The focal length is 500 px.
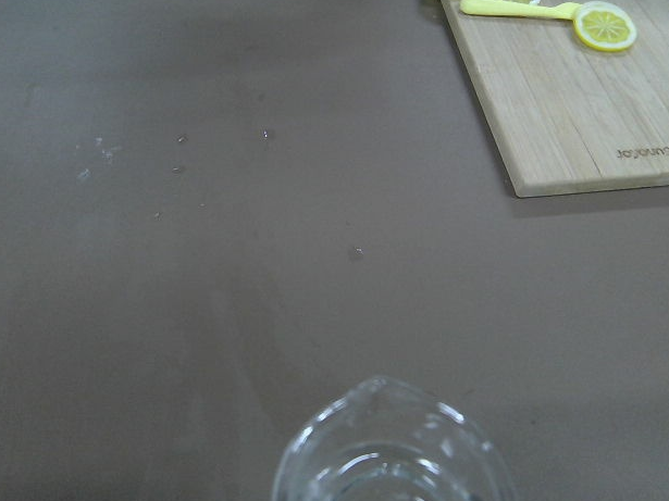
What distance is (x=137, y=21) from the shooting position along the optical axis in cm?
54.4

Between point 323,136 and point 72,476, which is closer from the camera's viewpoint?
point 72,476

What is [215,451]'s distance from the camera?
11.72 inches

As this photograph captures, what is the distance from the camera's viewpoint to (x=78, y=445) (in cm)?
30.0

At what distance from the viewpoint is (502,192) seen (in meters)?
0.406

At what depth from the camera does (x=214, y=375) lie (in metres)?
0.323

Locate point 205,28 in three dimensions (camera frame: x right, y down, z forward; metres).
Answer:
(-0.138, -0.237, 0.536)

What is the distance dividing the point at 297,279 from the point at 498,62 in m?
0.292

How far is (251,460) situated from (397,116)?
1.023 feet

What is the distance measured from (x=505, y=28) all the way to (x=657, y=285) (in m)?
0.294

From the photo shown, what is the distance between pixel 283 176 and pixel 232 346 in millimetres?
152

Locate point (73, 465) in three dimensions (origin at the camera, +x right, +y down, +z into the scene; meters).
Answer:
(-0.151, 0.125, 0.293)

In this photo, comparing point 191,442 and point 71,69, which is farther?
point 71,69

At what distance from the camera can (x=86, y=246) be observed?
0.380 meters

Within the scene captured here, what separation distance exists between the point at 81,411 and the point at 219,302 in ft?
0.348

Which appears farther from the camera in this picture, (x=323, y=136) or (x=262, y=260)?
(x=323, y=136)

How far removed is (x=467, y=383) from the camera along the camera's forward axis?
0.319m

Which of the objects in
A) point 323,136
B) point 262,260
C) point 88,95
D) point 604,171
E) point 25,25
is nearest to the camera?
point 262,260

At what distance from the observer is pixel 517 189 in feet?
1.311

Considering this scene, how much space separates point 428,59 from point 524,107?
11.9cm

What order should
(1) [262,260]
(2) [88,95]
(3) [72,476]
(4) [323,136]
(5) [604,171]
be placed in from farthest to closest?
(2) [88,95], (4) [323,136], (5) [604,171], (1) [262,260], (3) [72,476]

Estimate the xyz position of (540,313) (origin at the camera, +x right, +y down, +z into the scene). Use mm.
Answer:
(142, 44, 346)

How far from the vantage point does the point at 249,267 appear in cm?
36.8
